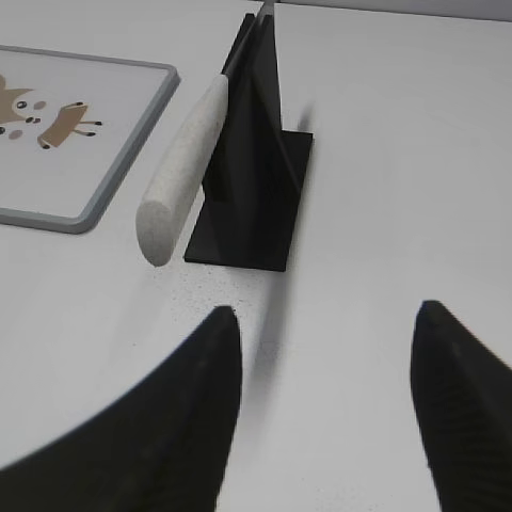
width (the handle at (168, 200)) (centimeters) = 2
